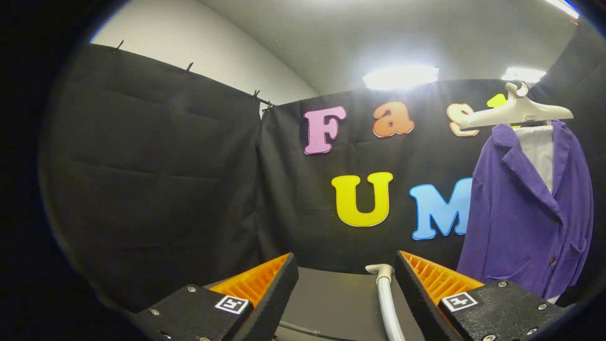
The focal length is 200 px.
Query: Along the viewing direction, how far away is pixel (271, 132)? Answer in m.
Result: Around 1.25 m.
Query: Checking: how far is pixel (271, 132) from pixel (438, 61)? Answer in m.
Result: Around 2.77 m.
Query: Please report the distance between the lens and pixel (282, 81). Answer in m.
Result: I'd estimate 2.38 m.
